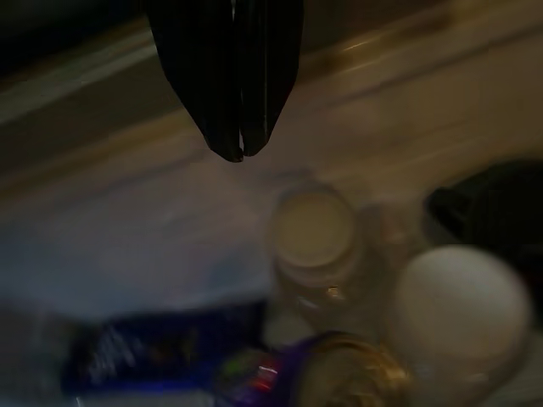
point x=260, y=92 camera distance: 75 millimeters
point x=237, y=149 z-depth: 97 millimeters
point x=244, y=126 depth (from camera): 86 millimeters
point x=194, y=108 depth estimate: 81 millimeters
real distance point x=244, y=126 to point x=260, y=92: 13 millimeters
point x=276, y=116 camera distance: 87 millimeters
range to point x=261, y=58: 69 millimeters
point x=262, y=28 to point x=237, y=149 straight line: 37 millimeters
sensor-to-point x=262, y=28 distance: 65 millimeters
